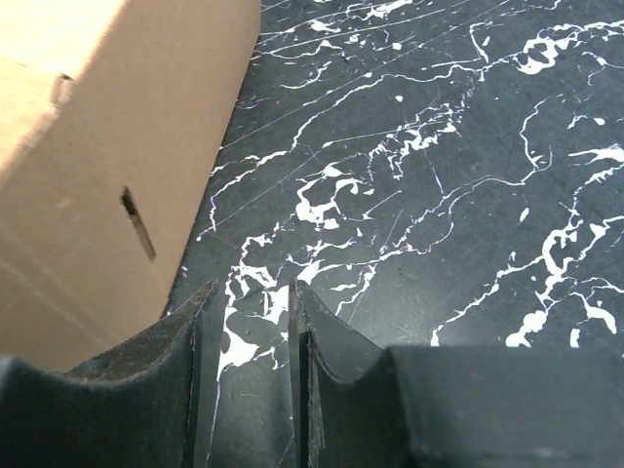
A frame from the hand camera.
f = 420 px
Between the spot at <159, 355> and the spot at <426, 366>, the lens is nearest to the spot at <426, 366>.
In this image, the depth of the spot at <74, 409> is roughly forty-four millimetres.
Between the spot at <96, 286> and the spot at <516, 130>, the lens is nearest to the spot at <96, 286>.
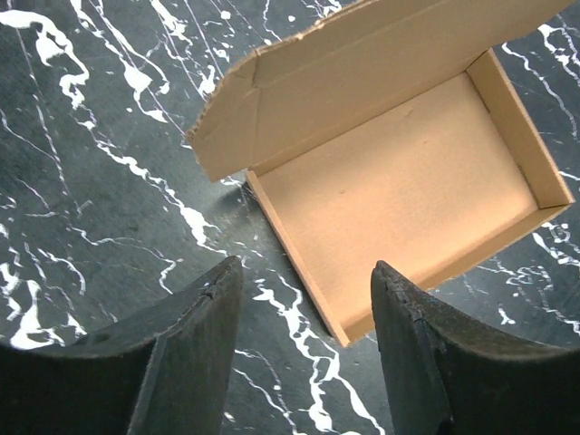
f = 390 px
Between the spot at <427, 298> and the spot at <374, 102>, the lens is nearest to the spot at <427, 298>.
In this image, the depth of the spot at <5, 330> is roughly two hundred fifty-eight millimetres.
Between the spot at <217, 399> and the spot at <80, 75>, the lens is nearest to the spot at <217, 399>.
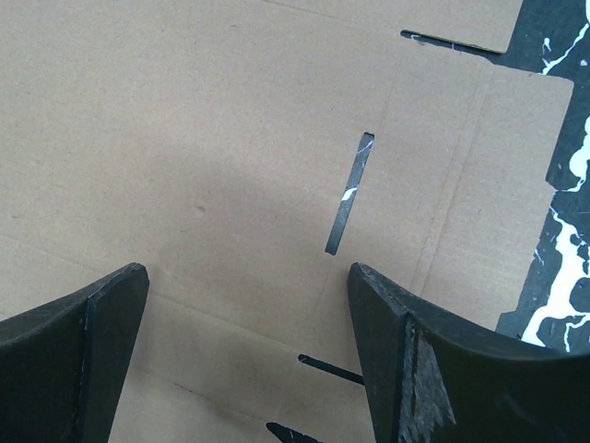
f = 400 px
Between the spot at <460, 255> and the spot at <412, 372>, the lens is nearest to the spot at <412, 372>.
In this image, the depth of the spot at <174, 123> is roughly one hundred sixty-five millimetres.
Between the spot at <410, 387> and the spot at <335, 64>, the lens is nearest to the spot at <410, 387>.
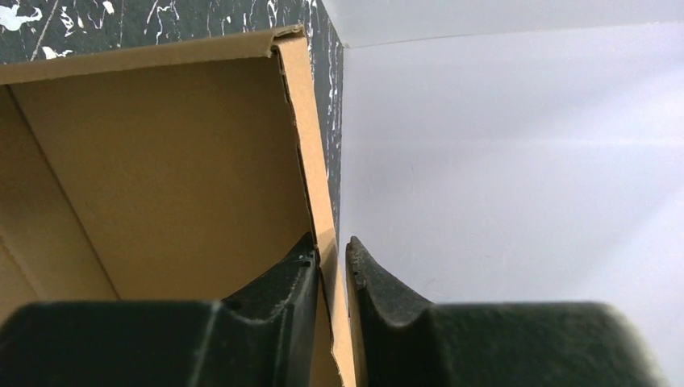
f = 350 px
Between the spot at <281, 21> and the spot at <31, 110>, the lens is nearest to the spot at <31, 110>.
In this image, the depth of the spot at <22, 348> is roughly thirty-one millimetres.
Between the spot at <93, 42> and the spot at <440, 115>, the lens is nearest to the spot at <93, 42>.
